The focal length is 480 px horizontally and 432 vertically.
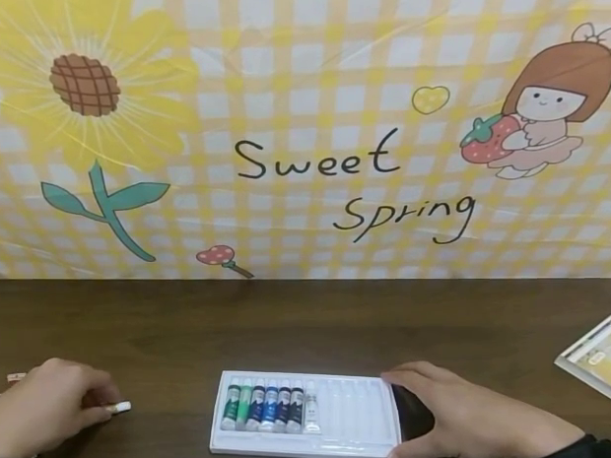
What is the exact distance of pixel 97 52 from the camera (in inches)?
14.93

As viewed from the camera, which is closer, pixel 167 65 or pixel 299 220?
pixel 167 65

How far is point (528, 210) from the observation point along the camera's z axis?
1.879ft

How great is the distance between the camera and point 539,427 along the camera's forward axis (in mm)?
355

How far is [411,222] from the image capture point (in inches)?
22.67

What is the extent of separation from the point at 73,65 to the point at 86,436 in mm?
383

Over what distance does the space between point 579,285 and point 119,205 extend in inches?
23.64

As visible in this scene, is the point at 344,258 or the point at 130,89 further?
the point at 344,258

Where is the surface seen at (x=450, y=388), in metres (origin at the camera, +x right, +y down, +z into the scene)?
(0.126, 0.156, 0.421)

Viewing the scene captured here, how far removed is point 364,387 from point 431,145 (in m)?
0.278

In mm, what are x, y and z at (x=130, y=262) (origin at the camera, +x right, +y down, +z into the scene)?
(-225, 47, 596)

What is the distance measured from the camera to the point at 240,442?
1.398 feet

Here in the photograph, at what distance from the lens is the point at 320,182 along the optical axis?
499 mm

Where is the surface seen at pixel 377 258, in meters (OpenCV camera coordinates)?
(0.091, 0.043, 0.629)

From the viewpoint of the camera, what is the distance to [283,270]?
0.634 metres

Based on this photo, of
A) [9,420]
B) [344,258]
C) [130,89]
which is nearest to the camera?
[9,420]

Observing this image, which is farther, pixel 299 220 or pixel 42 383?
pixel 299 220

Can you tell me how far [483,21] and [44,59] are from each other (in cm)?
34.4

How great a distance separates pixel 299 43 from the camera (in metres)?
0.391

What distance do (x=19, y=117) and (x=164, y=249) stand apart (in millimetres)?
223

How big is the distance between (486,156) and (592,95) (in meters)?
0.098

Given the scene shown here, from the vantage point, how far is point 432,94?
44.1 cm

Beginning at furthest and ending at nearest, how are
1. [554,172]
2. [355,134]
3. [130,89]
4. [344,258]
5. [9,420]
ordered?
[344,258] > [554,172] > [355,134] > [130,89] > [9,420]
